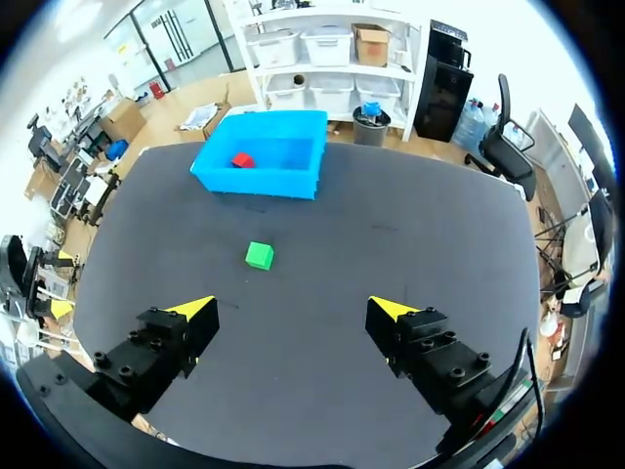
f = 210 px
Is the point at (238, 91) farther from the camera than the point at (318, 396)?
Yes.
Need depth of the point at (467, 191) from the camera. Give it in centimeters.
Roughly 30.6cm.
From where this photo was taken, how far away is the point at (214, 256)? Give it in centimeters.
Roughly 31.9cm.
